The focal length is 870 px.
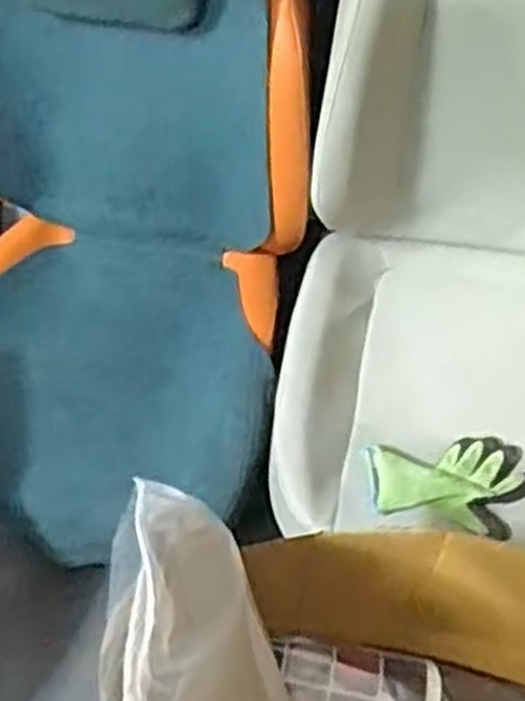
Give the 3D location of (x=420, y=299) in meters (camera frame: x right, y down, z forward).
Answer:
(0.227, -0.075, 1.247)

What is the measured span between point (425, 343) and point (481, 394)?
0.345 ft

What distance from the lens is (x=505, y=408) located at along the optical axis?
123.1cm

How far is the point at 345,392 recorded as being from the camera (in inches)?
43.70

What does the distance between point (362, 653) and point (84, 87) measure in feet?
2.634

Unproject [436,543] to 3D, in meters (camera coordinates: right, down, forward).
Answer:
(0.152, 0.165, 0.786)

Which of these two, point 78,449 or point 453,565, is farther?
point 78,449

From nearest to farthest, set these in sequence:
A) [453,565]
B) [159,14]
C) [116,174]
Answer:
[453,565], [159,14], [116,174]

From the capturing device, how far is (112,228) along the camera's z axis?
54.11 inches

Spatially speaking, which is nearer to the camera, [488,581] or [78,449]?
[488,581]

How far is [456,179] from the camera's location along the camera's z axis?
1139 millimetres

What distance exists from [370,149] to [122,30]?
355mm

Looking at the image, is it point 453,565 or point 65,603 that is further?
point 65,603

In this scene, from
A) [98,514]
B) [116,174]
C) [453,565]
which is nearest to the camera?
[453,565]

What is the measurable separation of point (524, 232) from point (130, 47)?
0.586m

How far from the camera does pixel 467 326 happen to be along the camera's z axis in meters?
1.242

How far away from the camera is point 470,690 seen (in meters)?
0.942

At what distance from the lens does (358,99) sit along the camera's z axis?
1.052 m

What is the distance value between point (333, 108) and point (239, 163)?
9.59 inches

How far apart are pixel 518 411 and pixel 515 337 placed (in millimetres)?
101

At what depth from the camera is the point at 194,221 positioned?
134.6 centimetres

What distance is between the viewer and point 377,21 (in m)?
0.954

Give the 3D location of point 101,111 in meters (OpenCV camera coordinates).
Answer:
(-0.232, -0.344, 1.225)
